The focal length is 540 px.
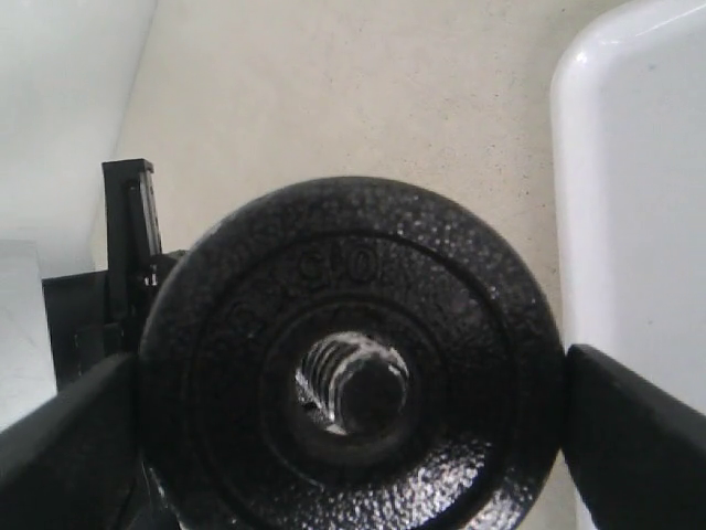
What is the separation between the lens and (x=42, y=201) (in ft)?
2.641

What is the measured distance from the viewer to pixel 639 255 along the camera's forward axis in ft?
0.756

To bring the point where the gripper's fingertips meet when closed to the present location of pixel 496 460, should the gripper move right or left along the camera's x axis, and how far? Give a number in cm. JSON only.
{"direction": "right", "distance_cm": 2.6}

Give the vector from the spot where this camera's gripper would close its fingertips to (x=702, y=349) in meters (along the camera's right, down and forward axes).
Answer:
(0.131, 0.008, 0.087)

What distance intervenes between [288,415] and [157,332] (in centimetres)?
2.9

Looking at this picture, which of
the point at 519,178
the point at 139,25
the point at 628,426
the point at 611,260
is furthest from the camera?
the point at 139,25

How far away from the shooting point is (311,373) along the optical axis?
10.8 cm

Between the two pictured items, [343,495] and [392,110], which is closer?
[343,495]

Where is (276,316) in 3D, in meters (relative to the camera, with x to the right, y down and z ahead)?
(-0.014, 0.015, 0.103)

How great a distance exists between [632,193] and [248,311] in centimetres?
19.8

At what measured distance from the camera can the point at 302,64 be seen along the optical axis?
0.465 metres

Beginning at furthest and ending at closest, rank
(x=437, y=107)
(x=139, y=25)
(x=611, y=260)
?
(x=139, y=25)
(x=437, y=107)
(x=611, y=260)

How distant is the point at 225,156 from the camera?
0.550 meters

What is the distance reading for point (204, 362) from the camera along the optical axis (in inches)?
3.99

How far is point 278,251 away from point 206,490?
4.5 centimetres

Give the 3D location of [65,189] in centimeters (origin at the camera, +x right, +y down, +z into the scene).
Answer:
(-42.4, -7.3, 81.5)

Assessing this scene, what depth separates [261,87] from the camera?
20.26 inches

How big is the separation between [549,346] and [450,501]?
0.052m

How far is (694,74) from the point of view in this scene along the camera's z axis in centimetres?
22.7

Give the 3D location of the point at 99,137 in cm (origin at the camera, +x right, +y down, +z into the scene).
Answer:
(-36.8, -14.7, 80.1)

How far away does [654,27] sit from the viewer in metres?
0.238

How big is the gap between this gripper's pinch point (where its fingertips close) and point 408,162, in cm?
24.3

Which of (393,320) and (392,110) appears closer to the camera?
(393,320)

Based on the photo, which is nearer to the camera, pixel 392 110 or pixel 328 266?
pixel 328 266

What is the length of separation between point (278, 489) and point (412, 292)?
0.154ft

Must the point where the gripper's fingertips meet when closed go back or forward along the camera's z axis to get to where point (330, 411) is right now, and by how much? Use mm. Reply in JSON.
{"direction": "back", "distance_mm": 30}

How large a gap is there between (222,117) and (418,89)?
28.4 cm
